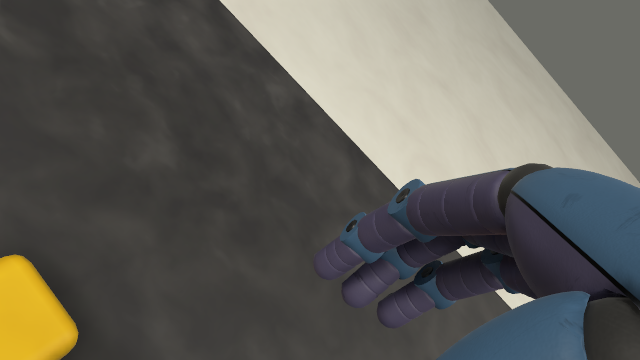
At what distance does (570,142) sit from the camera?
12.123 ft

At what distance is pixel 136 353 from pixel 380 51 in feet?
7.568

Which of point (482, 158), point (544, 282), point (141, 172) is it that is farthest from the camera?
point (482, 158)

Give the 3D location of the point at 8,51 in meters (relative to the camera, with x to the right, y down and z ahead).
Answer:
(-0.192, -0.079, 0.338)

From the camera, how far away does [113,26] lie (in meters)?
0.405

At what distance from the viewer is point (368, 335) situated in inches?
16.69

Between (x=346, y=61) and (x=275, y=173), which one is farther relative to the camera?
(x=346, y=61)

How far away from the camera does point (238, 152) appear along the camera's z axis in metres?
0.427

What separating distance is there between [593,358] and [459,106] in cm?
279.2

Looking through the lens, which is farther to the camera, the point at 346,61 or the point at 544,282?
the point at 346,61

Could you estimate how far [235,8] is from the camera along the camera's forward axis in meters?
1.897

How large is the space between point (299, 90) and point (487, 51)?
3.222m

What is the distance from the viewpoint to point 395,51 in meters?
2.578

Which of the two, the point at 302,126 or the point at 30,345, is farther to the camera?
the point at 302,126

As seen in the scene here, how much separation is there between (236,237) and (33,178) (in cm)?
13.4

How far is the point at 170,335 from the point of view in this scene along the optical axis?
12.51 inches

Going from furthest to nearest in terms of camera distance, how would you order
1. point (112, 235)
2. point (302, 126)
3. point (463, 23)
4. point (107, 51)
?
point (463, 23)
point (302, 126)
point (107, 51)
point (112, 235)

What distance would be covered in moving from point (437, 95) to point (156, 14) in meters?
2.333

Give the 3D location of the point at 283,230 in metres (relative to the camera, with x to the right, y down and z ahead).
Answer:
(-0.028, 0.039, 0.418)

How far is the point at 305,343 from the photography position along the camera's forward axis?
380 millimetres

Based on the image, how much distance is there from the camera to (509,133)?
3.034 m

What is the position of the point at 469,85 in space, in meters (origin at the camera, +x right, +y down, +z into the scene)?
(0.814, -0.515, 2.987)

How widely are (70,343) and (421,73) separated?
255.2 centimetres
